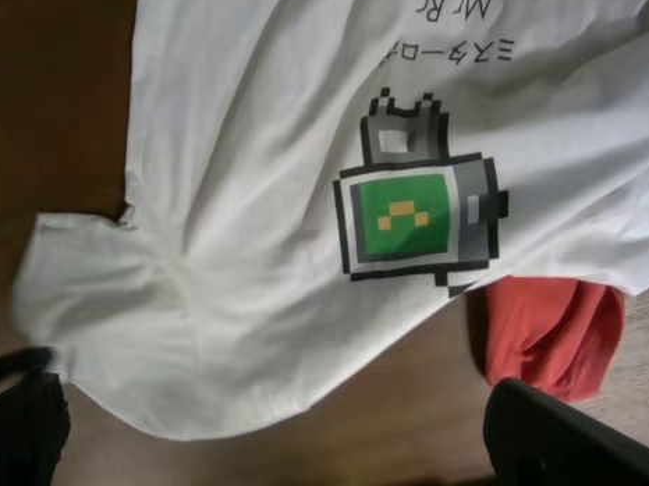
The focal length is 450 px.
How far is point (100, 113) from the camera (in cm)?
35.7
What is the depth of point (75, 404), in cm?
42.5
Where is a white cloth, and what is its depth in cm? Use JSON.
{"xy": [201, 312], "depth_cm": 38.2}
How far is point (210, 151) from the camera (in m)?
0.35
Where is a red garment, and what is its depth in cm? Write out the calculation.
Position in the image: (556, 316)
Edge pixels: (490, 336), (617, 342)
Apparent size = sqrt((617 - 490)^2 + (342 - 336)^2) = 127 px
Real size: about 9.4 cm
Distance = focal length * real size / apparent size = 450 * 9.4 / 127 = 33.3 cm
